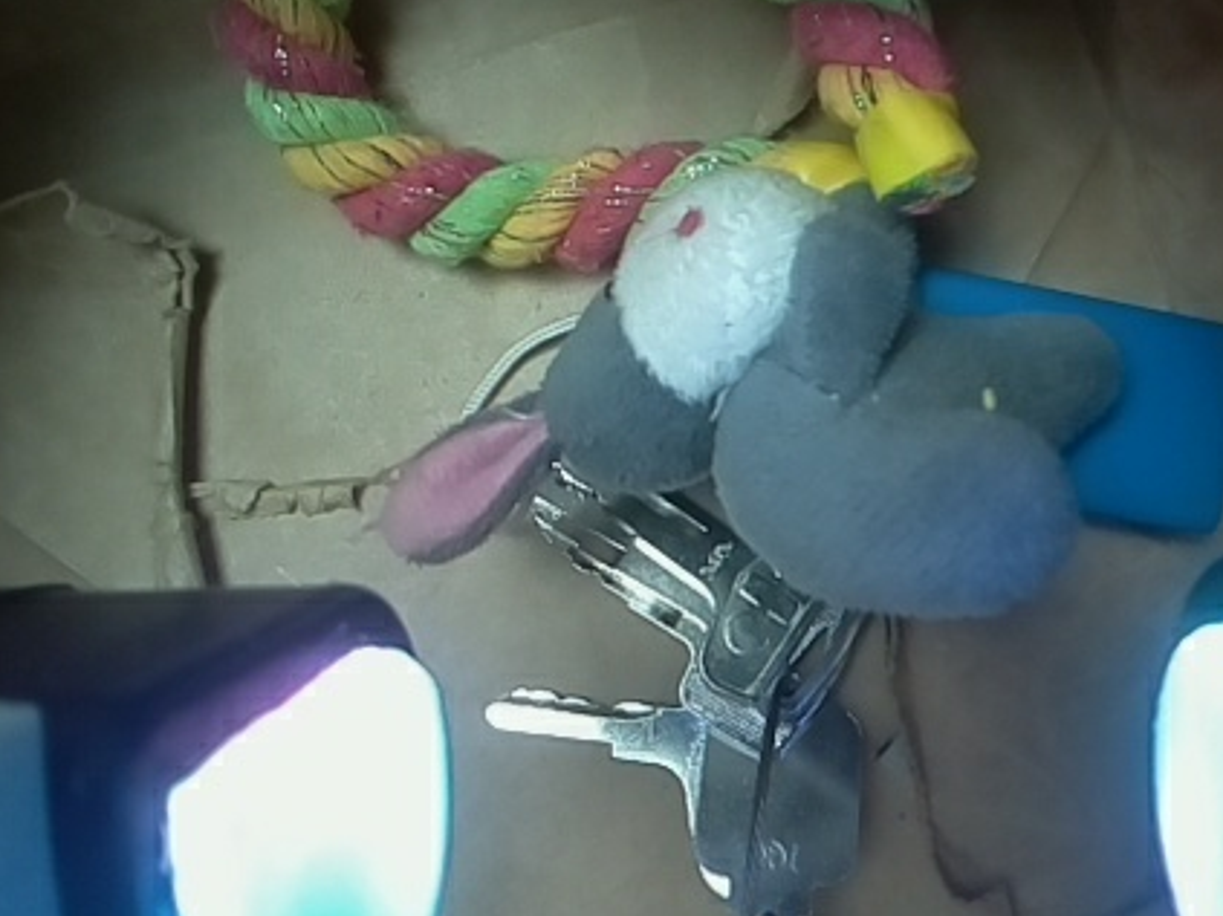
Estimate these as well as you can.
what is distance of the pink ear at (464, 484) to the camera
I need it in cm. Its depth is about 11.2 cm.
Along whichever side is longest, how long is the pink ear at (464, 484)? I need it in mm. I'd guess 23 mm.
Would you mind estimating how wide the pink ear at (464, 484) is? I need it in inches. 0.5 in
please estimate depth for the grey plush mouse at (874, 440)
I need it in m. The grey plush mouse at (874, 440) sits about 0.087 m away.
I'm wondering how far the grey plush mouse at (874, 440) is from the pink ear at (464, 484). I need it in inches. Looks like 2.1 in.
